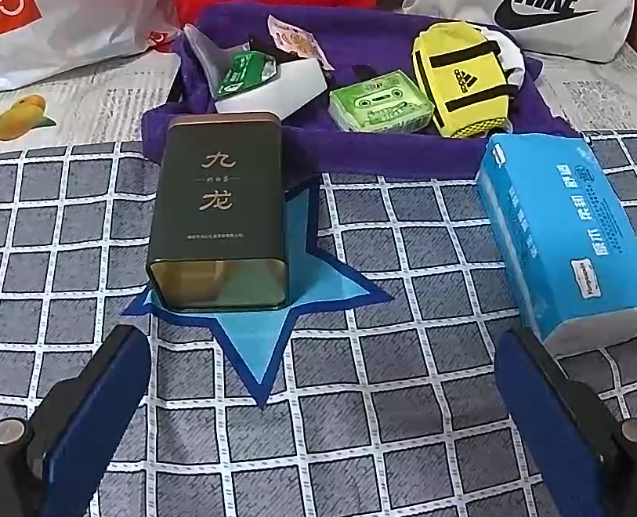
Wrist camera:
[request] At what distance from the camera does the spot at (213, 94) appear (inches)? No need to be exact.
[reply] 15 inches
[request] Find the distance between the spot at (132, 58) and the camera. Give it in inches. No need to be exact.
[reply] 18 inches
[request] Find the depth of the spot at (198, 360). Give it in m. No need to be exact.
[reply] 0.28 meters
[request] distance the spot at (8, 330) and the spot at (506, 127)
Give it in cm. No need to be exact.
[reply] 42 centimeters
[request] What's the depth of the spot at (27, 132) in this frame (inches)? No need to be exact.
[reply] 15 inches
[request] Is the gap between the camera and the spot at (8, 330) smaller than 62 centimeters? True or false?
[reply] true
